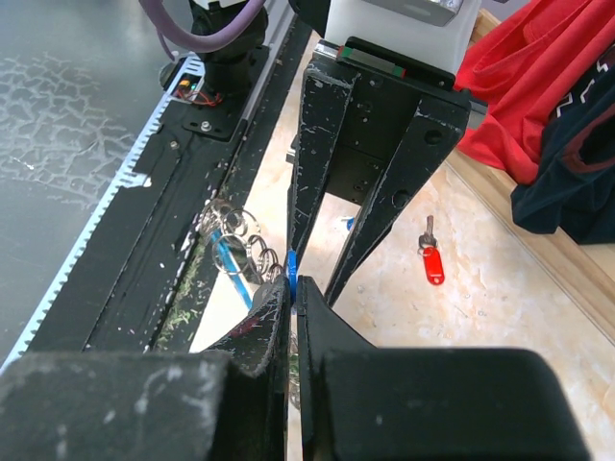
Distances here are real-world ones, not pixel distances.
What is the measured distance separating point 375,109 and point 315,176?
0.132 ft

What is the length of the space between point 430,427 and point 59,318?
17.90 inches

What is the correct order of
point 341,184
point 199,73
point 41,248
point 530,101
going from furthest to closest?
point 199,73 > point 530,101 > point 41,248 > point 341,184

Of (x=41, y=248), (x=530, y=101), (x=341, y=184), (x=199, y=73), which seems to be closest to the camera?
(x=341, y=184)

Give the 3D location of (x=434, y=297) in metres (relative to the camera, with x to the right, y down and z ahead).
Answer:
(0.151, 0.075, 0.446)

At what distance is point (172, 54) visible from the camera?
1.905 ft

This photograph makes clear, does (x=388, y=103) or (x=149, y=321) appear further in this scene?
(x=149, y=321)

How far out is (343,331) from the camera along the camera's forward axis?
93 millimetres

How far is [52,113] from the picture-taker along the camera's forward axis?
1.663 feet

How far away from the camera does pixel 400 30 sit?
145 mm

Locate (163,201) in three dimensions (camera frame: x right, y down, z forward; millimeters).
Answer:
(-178, -40, 467)

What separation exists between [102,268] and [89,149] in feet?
0.57

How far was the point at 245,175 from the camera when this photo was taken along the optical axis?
1.659ft

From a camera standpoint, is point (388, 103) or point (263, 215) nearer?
point (388, 103)

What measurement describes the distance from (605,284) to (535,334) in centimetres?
9.2

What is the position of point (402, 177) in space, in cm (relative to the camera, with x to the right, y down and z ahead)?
(4.2, -2.5, 16.8)

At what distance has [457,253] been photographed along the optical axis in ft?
1.56

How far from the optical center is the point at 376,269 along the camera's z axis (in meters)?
0.46

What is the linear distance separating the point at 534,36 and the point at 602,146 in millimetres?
236

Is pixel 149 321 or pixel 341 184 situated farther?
pixel 149 321

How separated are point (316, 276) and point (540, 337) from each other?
10.66 inches

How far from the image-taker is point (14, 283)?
1.331 feet

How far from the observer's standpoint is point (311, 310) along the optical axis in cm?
10.9
